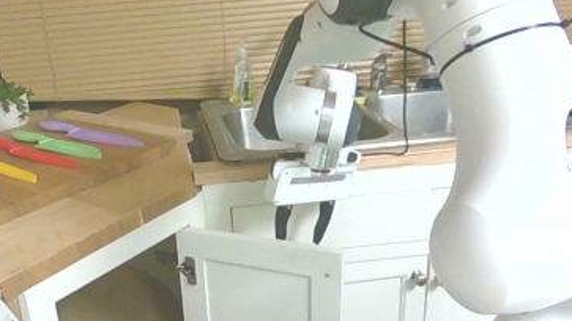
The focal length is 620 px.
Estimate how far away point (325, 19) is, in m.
0.834
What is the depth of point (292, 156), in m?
1.125
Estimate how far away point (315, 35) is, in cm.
85.7
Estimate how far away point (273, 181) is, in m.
1.123
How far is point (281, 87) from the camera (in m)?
0.963
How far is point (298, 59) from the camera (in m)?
0.900
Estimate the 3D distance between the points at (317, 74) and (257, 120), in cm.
15.3
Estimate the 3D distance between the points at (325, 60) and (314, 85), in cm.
22.3
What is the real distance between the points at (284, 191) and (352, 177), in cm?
16.0
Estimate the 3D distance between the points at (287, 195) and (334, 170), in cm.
11.0
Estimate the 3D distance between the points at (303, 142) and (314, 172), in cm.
11.8
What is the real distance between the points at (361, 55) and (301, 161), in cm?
32.1
